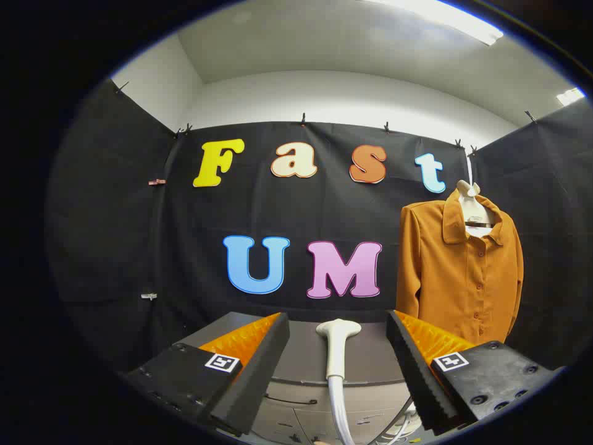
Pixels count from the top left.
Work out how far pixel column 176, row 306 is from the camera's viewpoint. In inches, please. about 35.6 inches
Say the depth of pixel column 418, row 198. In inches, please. about 37.4 inches
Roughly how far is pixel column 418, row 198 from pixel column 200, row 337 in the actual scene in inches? about 46.3 inches
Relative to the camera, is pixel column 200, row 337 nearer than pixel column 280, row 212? yep
